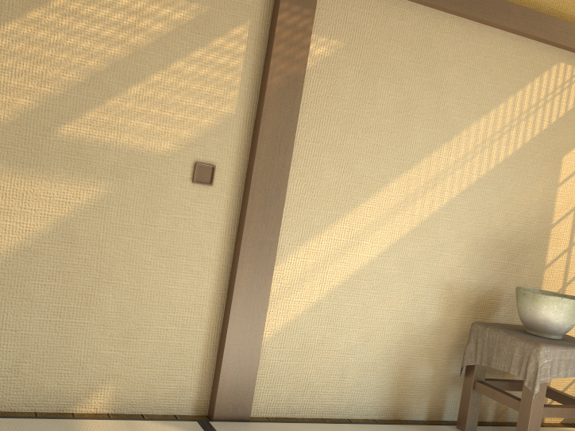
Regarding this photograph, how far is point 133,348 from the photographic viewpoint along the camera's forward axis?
3260mm

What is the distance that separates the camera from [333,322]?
3661 mm

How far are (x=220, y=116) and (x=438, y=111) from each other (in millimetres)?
1242

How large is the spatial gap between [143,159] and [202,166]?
0.28 metres

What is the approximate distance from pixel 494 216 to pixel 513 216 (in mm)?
141

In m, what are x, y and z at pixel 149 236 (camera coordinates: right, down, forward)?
(-0.63, 0.09, 3.24)

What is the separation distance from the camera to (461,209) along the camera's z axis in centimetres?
393

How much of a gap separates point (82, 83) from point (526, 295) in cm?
240

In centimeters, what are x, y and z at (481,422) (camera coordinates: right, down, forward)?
(112, 120, 408)

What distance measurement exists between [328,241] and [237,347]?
0.71 meters

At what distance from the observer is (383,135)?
3.69 metres

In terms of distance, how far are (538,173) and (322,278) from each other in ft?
4.95

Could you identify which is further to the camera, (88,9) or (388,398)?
(388,398)

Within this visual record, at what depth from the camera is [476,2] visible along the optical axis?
3768mm

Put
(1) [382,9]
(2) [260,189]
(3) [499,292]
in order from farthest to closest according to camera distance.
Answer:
(3) [499,292], (1) [382,9], (2) [260,189]

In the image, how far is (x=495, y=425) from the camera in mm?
4023

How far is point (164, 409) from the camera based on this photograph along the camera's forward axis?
3344 millimetres

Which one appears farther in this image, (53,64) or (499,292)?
(499,292)

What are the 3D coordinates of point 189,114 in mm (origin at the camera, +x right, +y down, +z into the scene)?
(-455, -469, 3269)

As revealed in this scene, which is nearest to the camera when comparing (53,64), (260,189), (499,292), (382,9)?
(53,64)

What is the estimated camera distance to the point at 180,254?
10.9 ft

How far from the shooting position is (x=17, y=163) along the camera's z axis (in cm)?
299
